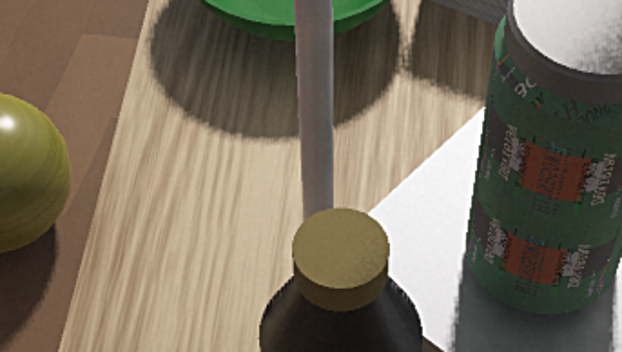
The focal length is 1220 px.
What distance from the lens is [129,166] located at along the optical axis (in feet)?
2.005

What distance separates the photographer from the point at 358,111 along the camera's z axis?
24.81 inches

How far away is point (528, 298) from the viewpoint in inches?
20.41

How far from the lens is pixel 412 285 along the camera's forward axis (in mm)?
543

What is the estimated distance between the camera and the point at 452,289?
54.2 centimetres
